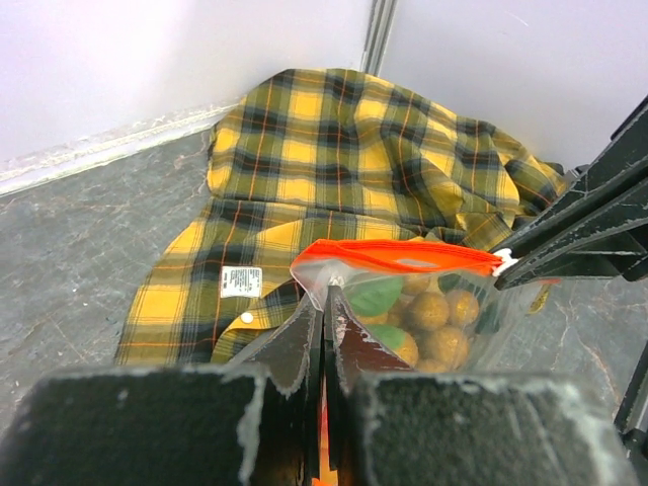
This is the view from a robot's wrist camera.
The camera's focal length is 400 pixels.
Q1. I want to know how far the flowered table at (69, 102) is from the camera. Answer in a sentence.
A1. I don't see the flowered table anywhere in the frame.

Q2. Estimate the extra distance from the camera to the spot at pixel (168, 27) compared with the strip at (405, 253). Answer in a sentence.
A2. Behind the strip at (405, 253), at a greater camera distance, sits the spot at pixel (168, 27), by 0.377 meters.

